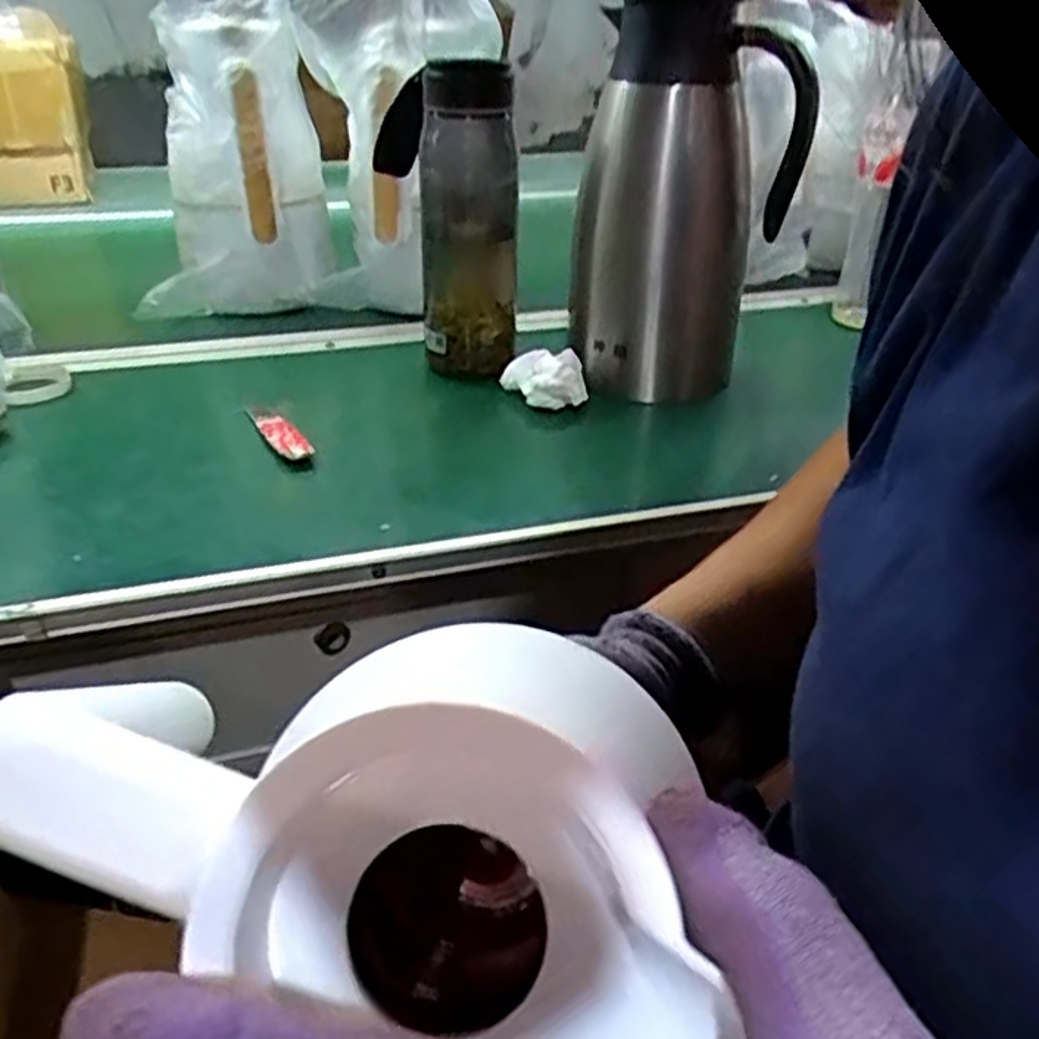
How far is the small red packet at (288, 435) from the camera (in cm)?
61.9
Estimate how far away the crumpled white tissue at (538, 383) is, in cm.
68.4
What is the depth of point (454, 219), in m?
0.67
